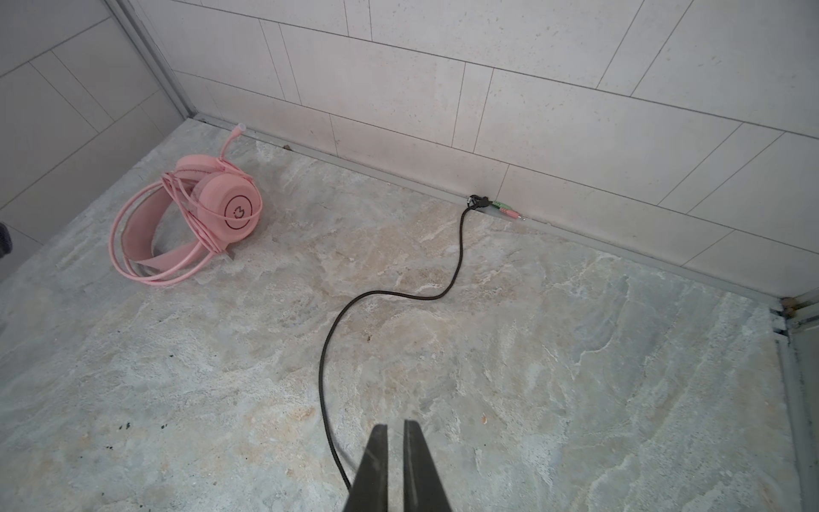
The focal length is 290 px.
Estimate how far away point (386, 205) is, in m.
0.519
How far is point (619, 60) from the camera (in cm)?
31.2
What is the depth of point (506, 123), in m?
0.416
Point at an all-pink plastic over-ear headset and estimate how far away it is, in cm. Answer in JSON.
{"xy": [217, 196], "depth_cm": 41.1}
